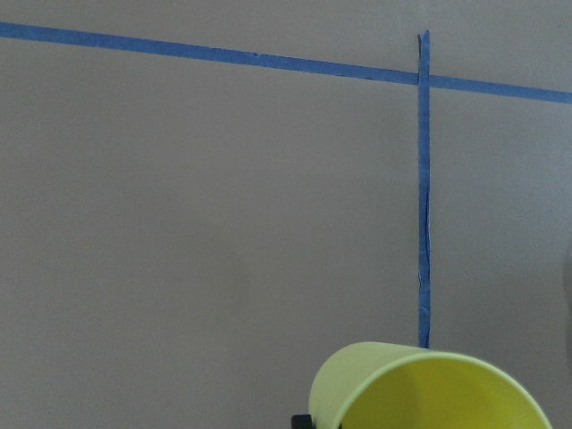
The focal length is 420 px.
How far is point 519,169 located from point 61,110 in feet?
1.143

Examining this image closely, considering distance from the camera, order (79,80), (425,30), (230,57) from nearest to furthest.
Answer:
1. (79,80)
2. (230,57)
3. (425,30)

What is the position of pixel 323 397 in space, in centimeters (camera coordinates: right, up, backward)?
(1.7, -8.3, -19.0)

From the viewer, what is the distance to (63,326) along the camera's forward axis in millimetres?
262

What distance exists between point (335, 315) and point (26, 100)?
252 millimetres

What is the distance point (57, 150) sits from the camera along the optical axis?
26.8cm

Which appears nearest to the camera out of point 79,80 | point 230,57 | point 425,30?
point 79,80

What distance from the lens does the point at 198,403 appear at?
0.906ft

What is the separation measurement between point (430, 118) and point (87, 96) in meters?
0.251

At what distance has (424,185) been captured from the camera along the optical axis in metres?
0.323

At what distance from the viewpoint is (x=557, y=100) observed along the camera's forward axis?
14.00 inches

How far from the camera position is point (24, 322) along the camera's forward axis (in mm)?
258

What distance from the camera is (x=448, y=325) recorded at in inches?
12.59

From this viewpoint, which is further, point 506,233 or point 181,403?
point 506,233

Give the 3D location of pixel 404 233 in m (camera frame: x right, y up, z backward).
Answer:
(0.090, -0.013, -0.317)

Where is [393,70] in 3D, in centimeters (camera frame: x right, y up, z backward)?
(8.4, 11.4, -32.4)

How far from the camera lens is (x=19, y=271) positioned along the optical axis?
25.9cm

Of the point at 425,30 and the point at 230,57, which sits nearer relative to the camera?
the point at 230,57

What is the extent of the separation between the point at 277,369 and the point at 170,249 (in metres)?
0.111

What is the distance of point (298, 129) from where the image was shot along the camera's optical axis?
304 mm

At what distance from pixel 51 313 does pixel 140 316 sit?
0.177ft

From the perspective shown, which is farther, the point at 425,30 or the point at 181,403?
the point at 425,30

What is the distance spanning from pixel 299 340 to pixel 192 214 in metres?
0.116
